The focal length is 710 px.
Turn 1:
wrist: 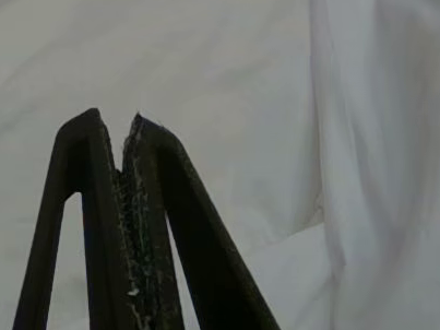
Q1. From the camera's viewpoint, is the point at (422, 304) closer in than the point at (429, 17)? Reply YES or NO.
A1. YES

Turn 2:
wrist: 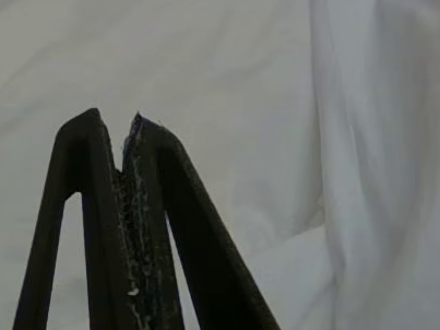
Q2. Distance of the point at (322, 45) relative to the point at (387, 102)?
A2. Approximately 5.2 cm.

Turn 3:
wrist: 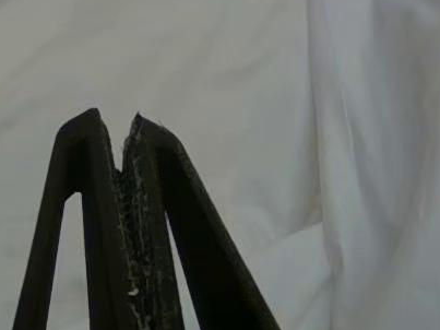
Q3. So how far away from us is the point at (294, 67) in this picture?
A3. 40.8 cm from the camera.

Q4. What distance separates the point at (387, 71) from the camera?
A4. Roughly 39.9 cm.

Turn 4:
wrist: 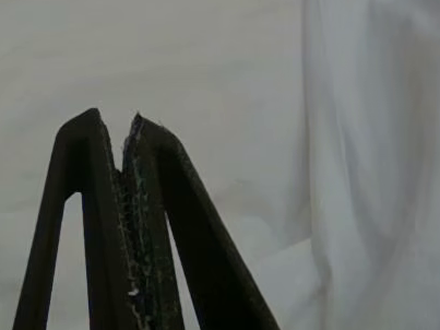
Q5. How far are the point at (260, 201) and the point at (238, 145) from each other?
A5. Close to 3.2 cm.

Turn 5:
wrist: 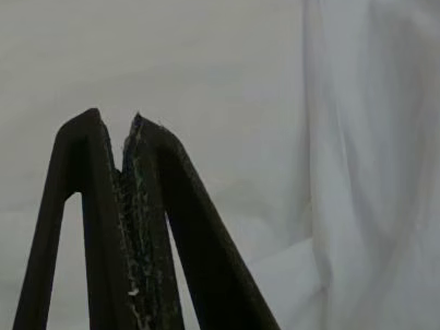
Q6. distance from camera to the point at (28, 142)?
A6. 36.8 cm from the camera.

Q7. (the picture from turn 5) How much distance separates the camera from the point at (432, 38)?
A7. About 38.4 cm.

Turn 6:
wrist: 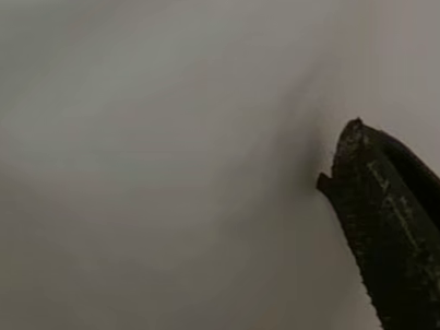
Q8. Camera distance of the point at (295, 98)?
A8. Maybe 13.9 cm.

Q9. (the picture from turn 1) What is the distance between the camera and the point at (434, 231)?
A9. The camera is 33.2 cm from the point at (434, 231).

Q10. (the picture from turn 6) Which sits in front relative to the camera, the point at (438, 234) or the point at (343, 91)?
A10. Pretty sure it's the point at (438, 234).

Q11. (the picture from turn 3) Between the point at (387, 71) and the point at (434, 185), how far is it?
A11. About 8.5 cm apart.

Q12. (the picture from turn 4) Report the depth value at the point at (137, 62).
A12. Depth: 40.0 cm.

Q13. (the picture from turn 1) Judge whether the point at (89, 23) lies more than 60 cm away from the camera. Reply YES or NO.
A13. NO

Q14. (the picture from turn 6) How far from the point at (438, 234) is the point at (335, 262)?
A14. Around 3.4 cm, point to point.

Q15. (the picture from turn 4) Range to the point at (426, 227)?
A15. It's roughly 33.1 cm from the lens.

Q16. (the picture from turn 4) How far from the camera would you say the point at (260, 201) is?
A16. It's 38.2 cm away.

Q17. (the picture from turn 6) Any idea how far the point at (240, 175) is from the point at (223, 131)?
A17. About 0.8 cm apart.

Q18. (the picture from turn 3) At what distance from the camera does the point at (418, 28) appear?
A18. About 39.6 cm.

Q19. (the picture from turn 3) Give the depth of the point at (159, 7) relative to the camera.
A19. Roughly 42.5 cm from the viewpoint.

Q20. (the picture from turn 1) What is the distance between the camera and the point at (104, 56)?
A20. Estimated at 39.8 cm.

